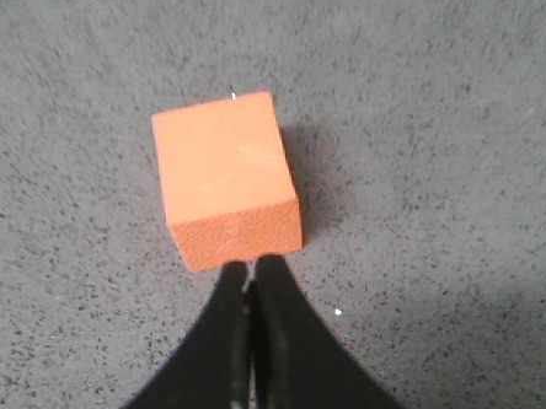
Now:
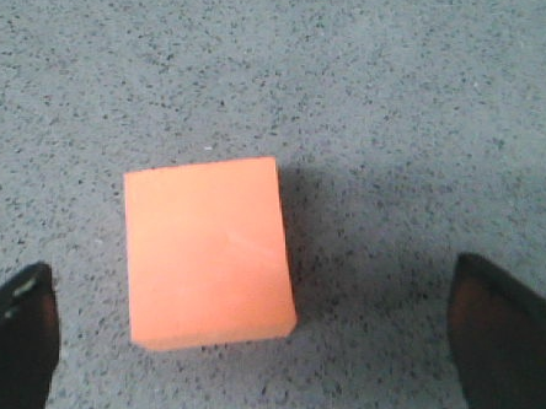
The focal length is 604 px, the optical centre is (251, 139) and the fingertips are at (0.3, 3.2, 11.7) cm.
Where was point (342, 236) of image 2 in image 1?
[341, 171]
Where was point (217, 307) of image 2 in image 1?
[232, 196]
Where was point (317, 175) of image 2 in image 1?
[315, 129]
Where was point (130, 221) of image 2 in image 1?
[160, 146]
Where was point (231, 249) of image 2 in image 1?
[240, 156]
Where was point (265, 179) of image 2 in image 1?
[263, 107]
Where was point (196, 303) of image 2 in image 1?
[215, 195]
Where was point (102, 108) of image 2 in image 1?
[134, 102]
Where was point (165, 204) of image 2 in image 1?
[185, 132]
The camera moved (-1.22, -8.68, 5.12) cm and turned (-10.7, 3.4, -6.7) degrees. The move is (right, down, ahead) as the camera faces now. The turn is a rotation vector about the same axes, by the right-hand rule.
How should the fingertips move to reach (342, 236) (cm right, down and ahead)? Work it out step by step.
In image 1: (341, 171)
Lens distortion: small
Without the rotation = (341, 171) rotated by (10.7, -3.4, 6.7) degrees = (307, 66)
Parallax in y = 66 - 236 = -170 px
Pixels from centre = 66 - 139 = -73 px
Depth = (focal length · move down - pixels from centre · move ahead) / parallax = (604 · (-8.68) - (-73) · 5.12) / (-170) = (-5242.72 - (-373.76)) / (-170) = -4868.96 / (-170) = 28.6 cm
Right of the camera = (x - centre x) · depth / focal length = (342 - 251) · 28.6 / 604 = 4.3 cm
Down from the camera = (y - centre y) · depth / focal length = (236 - 139) · 28.6 / 604 = 4.6 cm
Offset = (right, down, depth) - fingertips = (4.3, 4.6, 28.6) - (0.3, 3.2, 11.7) = (4.0, 1.4, 16.9) cm
Would closing now pinch that exact spot? no
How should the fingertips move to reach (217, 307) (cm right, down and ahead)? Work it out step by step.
In image 1: (232, 196)
Lens distortion: small
Without the rotation = (232, 196) rotated by (10.7, -3.4, 6.7) degrees = (196, 78)
Parallax in y = 78 - 307 = -229 px
Pixels from centre = 78 - 139 = -61 px
Depth = (focal length · move down - pixels from centre · move ahead) / parallax = (604 · (-8.68) - (-61) · 5.12) / (-229) = (-5242.72 - (-312.32)) / (-229) = -4930.4 / (-229) = 21.5 cm
Right of the camera = (x - centre x) · depth / focal length = (217 - 251) · 21.5 / 604 = -1.2 cm
Down from the camera = (y - centre y) · depth / focal length = (307 - 139) · 21.5 / 604 = 6.0 cm
Offset = (right, down, depth) - fingertips = (-1.2, 6.0, 21.5) - (0.3, 3.2, 11.7) = (-1.5, 2.8, 9.8) cm
Would closing now pinch that exact spot? no
